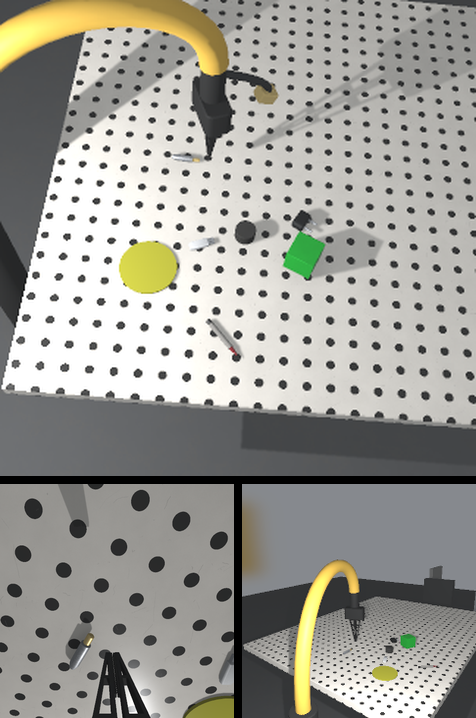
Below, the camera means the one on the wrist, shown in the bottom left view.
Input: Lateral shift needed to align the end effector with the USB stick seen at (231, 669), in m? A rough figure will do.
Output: Right 0.15 metres
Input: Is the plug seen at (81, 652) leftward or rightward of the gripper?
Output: Left
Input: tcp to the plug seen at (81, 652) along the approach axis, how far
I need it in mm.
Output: 37 millimetres
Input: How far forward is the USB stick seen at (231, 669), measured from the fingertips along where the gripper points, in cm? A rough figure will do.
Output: 4 centimetres
